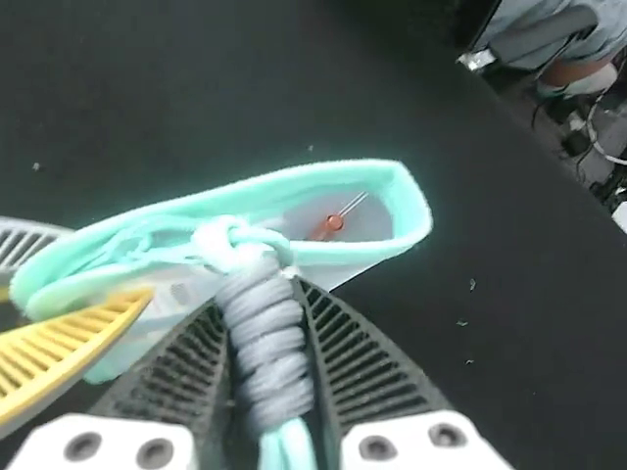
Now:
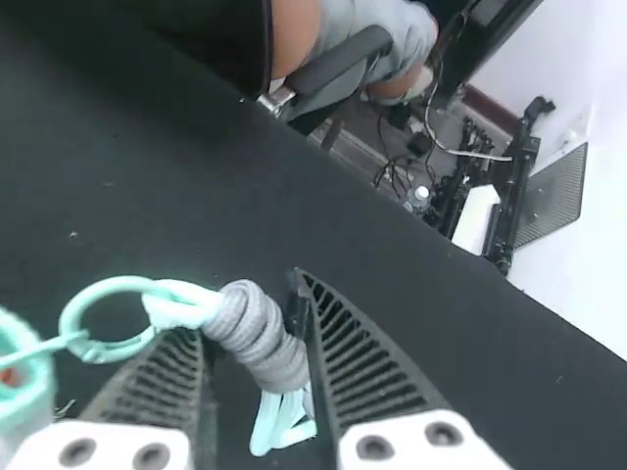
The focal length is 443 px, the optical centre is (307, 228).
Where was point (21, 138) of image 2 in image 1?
[301, 72]
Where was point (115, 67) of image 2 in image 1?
[377, 28]
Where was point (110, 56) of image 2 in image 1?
[375, 18]
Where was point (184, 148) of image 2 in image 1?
[419, 109]
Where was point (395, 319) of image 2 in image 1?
[570, 307]
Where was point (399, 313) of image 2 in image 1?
[575, 303]
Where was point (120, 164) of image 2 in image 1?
[368, 110]
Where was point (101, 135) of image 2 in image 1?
[358, 83]
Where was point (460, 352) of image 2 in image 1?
[623, 355]
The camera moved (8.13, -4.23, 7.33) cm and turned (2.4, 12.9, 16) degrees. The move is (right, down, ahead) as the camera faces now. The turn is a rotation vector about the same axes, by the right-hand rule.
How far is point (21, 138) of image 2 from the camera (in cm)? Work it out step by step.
Same point in image 1: (301, 72)
Lens distortion: small
Corrected for the turn = (301, 72) rotated by (-2.4, -12.9, -16) degrees = (159, 109)
Shift in x = 159 - 21 = 138 px
Pixels from centre = 159 - 307 = -148 px
Depth = (focal length · move right - pixels from centre · move ahead) / shift = (443 · 8.13 - (-148) · 7.33) / 138 = (3601.59 - (-1084.84)) / 138 = 4686.43 / 138 = 34.0 cm
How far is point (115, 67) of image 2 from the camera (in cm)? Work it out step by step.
Same point in image 1: (377, 28)
Lens distortion: small
Corrected for the turn = (377, 28) rotated by (-2.4, -12.9, -16) degrees = (223, 52)
Shift in x = 223 - 115 = 108 px
Pixels from centre = 223 - 307 = -84 px
Depth = (focal length · move right - pixels from centre · move ahead) / shift = (443 · 8.13 - (-84) · 7.33) / 108 = (3601.59 - (-615.72)) / 108 = 4217.31 / 108 = 39.0 cm
